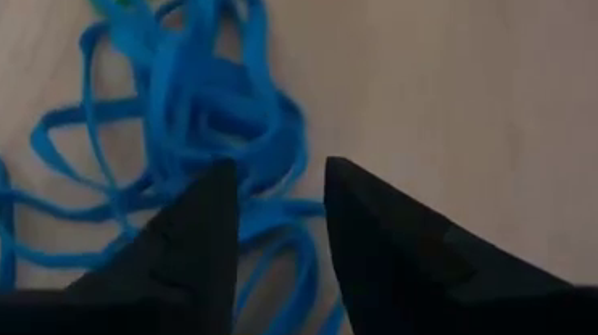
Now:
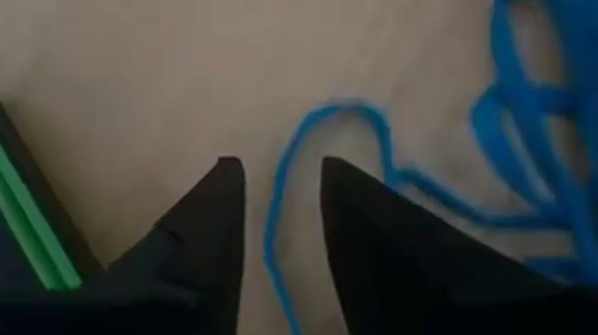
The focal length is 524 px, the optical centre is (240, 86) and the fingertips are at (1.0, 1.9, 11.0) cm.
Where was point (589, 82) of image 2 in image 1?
[142, 90]
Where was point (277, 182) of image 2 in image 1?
out of view
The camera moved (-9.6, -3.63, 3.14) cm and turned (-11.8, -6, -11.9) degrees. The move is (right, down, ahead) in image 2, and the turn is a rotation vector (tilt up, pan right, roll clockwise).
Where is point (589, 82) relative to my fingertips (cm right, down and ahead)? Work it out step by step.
Same point in image 1: (142, 90)
Lens distortion: small
Without the rotation = (142, 90) rotated by (11.8, 6, 11.9) degrees = (209, -33)
Parallax in x = 209 − 589 = -380 px
Pixels from centre = 209 − 240 = -31 px
Depth = (focal length × move right − pixels from centre × move ahead) ÷ parallax = (524 × (-9.6) − (-31) × 3.14) ÷ (-380) = (-5030.4 − (-97.34)) ÷ (-380) = -4933.06 ÷ (-380) = 13.0 cm
Right of the camera = (x − centre x) × depth ÷ focal length = (589 − 240) × 13.0 ÷ 524 = 8.7 cm
Down from the camera = (y − centre y) × depth ÷ focal length = (82 − 86) × 13.0 ÷ 524 = -0.1 cm
Offset = (right, down, depth) − fingertips = (8.7, -0.1, 13.0) − (1.0, 1.9, 11.0) = (7.7, -2.0, 2.0) cm
Between the fingers? no
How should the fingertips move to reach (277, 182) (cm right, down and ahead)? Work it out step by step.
Same point in image 1: out of view, so can't triangulate
Depth by eye ≈ 13.9 cm
Right of the camera = (x − centre x) × depth ÷ focal length = (277 − 240) × 13.9 ÷ 524 = 1.0 cm
Down from the camera = (y − centre y) × depth ÷ focal length = (182 − 86) × 13.9 ÷ 524 = 2.5 cm
Offset = (right, down, depth) − fingertips = (1.0, 2.5, 13.9) − (1.0, 1.9, 11.0) = (0.0, 0.6, 2.9) cm
Between the fingers? no
